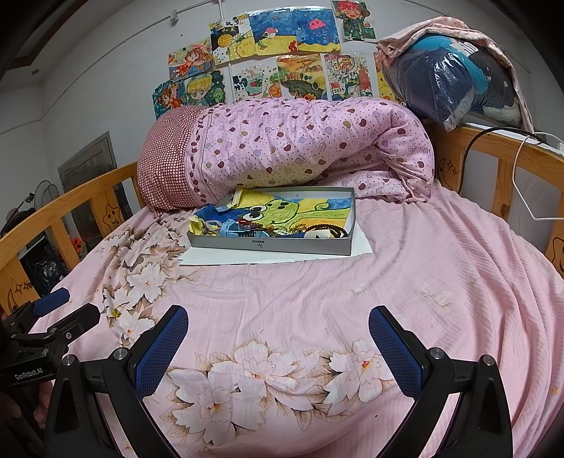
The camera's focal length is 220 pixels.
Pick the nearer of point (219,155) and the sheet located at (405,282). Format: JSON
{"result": "sheet located at (405,282)"}
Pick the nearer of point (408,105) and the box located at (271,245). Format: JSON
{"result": "box located at (271,245)"}
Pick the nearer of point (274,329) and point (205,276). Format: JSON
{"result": "point (274,329)"}
